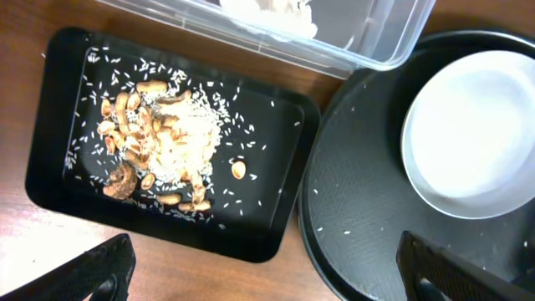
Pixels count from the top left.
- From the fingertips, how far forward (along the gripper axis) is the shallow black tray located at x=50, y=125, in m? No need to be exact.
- 0.19 m
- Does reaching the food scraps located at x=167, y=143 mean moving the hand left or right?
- Left
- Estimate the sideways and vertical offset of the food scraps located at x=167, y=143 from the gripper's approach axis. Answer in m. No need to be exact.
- 0.11 m left, 0.05 m down
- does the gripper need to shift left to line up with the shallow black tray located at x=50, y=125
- Yes
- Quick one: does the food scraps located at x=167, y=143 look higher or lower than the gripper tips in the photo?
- Higher
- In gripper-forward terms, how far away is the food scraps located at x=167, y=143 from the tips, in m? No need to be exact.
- 0.20 m
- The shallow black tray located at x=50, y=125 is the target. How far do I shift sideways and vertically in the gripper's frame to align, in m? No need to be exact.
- 0.22 m left, 0.03 m down
